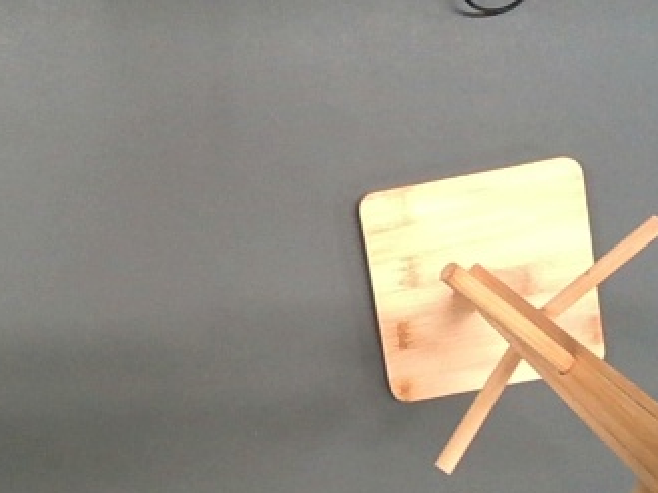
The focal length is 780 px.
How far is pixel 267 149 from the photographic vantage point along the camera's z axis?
0.566m

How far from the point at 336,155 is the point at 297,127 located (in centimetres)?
3.4

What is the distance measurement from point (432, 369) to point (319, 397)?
88 millimetres

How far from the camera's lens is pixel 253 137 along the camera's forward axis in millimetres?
564

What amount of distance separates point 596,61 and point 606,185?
0.293 feet

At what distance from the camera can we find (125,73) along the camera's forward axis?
55.1cm

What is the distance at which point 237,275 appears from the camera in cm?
57.9

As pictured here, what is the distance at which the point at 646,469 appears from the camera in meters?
0.279

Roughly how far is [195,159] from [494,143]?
0.712 ft

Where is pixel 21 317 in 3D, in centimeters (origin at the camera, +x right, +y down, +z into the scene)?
(-23.6, 5.5, 57.4)

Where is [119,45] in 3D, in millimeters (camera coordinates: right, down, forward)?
(-151, -145, 547)

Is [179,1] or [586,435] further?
[586,435]

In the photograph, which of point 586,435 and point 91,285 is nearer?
point 91,285

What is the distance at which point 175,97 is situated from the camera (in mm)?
555

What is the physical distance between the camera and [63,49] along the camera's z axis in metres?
0.545

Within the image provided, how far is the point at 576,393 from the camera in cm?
34.8

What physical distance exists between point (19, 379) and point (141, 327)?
10.6 cm

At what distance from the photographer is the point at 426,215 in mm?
568

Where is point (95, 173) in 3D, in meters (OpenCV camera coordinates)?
(-0.173, -0.054, 0.561)

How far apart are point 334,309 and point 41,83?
0.895 ft
